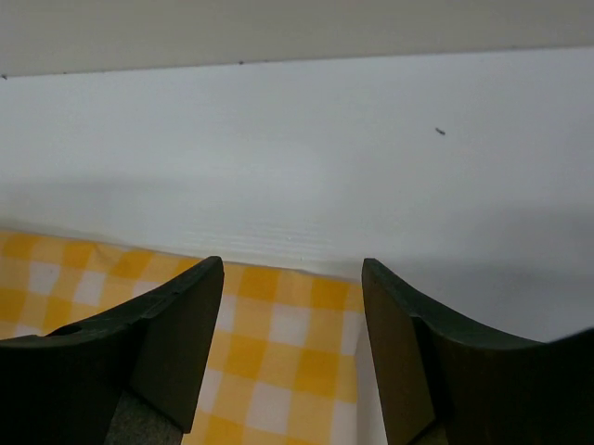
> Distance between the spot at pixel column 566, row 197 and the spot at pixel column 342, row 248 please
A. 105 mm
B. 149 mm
B.
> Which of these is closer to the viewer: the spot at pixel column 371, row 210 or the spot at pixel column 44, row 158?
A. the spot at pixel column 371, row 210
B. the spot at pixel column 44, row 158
A.
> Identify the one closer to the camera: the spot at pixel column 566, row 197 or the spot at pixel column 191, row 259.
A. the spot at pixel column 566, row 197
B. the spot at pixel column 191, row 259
A.
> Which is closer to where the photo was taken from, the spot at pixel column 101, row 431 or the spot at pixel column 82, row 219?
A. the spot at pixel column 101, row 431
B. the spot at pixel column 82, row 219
A.
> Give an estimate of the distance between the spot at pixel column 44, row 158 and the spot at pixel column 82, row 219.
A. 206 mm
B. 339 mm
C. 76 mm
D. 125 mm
C.
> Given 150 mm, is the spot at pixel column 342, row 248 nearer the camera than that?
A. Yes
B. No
B.
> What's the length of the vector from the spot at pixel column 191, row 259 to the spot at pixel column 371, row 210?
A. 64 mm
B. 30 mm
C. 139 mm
C.
